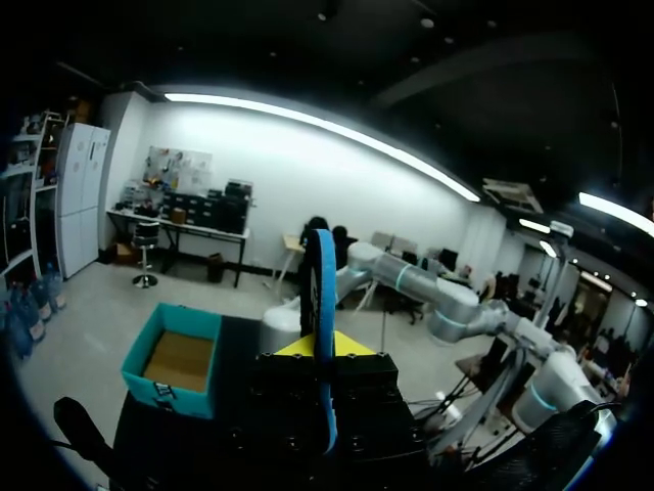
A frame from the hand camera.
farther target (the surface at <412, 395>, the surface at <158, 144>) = the surface at <158, 144>
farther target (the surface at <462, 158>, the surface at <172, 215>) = the surface at <462, 158>
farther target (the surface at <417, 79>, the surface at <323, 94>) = the surface at <323, 94>
